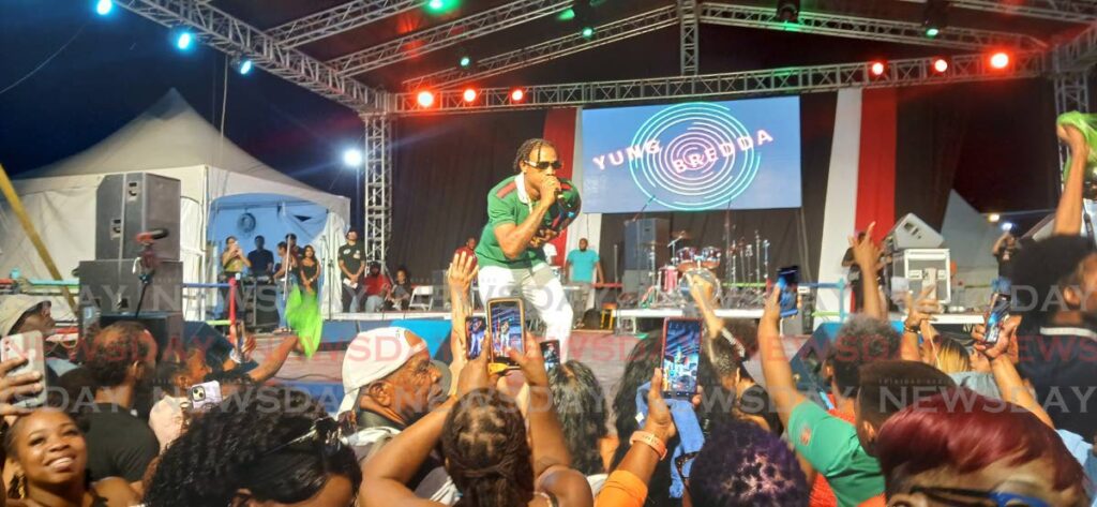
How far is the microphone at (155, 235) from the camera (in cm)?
445.5
